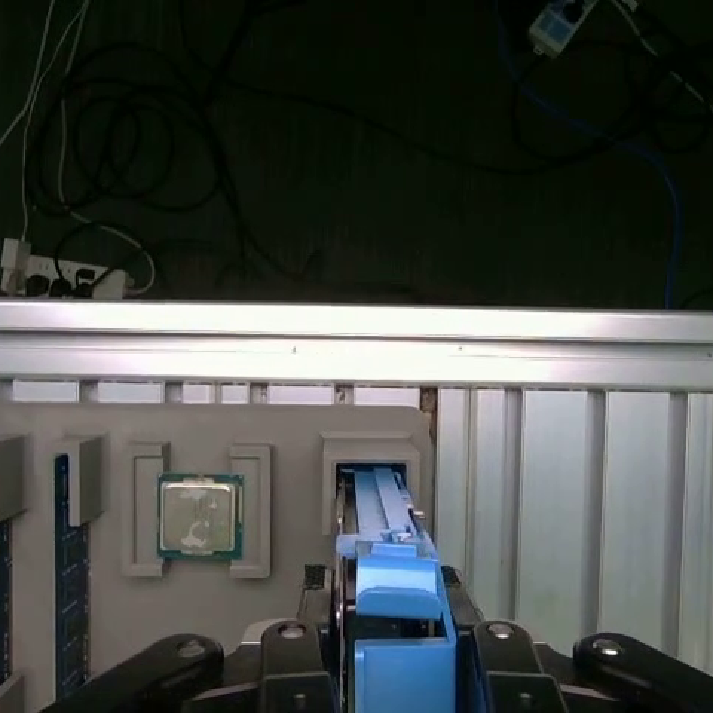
From the camera's view, is the claim 'the disk is not left of the processor chip located at (199,517)' mistaken?

No

If one person said the disk is left of the processor chip located at (199,517) and another said the processor chip located at (199,517) is left of the disk, which claim would be wrong, the first claim or the second claim?

The first claim

